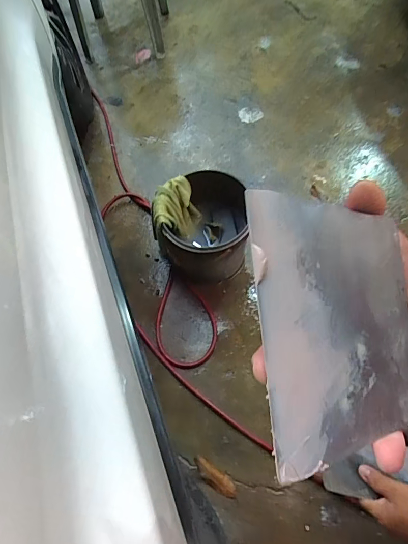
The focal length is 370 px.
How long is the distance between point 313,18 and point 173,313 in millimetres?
1616

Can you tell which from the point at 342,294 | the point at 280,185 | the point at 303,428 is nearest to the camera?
the point at 303,428

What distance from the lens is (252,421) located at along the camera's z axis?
90.7 cm

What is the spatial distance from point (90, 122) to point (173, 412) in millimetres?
970

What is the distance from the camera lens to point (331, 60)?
58.72 inches

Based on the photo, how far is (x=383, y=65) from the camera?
1.662m

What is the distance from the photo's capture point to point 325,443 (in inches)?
7.32

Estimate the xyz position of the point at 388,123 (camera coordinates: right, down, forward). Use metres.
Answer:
(0.655, -0.527, 1.313)

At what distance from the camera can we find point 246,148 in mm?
1264

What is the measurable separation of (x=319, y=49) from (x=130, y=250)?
4.292ft

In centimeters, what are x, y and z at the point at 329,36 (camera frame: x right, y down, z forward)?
(58.7, -109.9, 172.9)

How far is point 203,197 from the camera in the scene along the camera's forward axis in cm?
96.6

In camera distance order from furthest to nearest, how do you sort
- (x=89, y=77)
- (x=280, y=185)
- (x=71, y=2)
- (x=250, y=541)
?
(x=89, y=77) → (x=71, y=2) → (x=280, y=185) → (x=250, y=541)

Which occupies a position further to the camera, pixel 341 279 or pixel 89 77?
pixel 89 77

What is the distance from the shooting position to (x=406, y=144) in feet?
4.141

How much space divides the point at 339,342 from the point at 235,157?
112.3 cm

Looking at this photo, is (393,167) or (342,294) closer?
(342,294)

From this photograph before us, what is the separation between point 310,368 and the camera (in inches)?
7.58

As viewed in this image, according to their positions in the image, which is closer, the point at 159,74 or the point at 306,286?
the point at 306,286

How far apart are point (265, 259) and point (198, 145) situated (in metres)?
1.205

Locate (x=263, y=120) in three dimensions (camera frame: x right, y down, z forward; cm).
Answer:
(21.3, -54.0, 132.4)

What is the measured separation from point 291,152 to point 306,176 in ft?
0.370

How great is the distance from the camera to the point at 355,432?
0.635 ft
